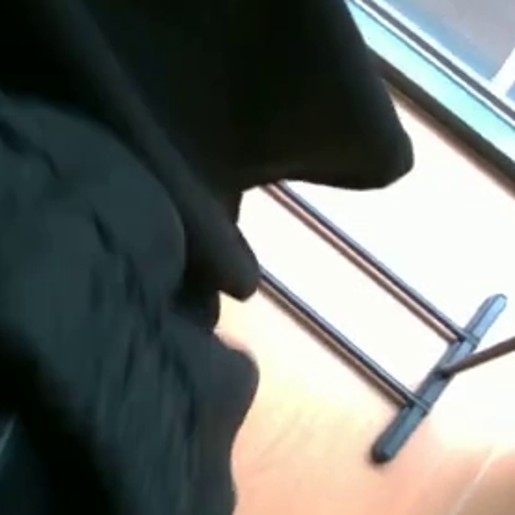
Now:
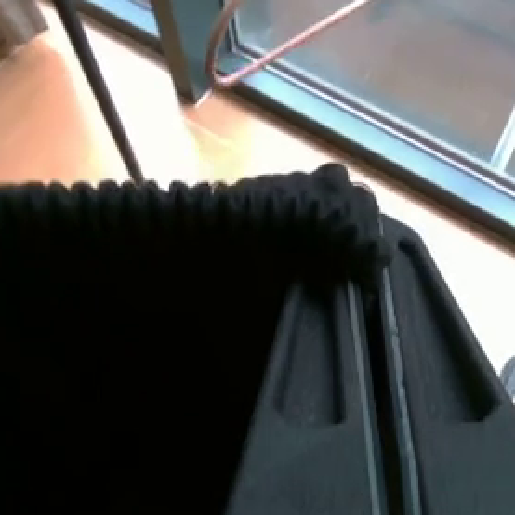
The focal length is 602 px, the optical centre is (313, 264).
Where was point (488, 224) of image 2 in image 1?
[490, 157]
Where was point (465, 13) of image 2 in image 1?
out of view
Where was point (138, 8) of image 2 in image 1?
out of view
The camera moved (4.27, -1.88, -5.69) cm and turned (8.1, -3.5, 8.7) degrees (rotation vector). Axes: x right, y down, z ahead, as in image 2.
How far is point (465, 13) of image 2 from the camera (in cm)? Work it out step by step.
In image 1: out of view, so can't triangulate
Estimated depth: about 106.7 cm
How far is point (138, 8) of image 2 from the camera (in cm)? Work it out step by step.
In image 1: out of view, so can't triangulate
Estimated depth: about 157.1 cm
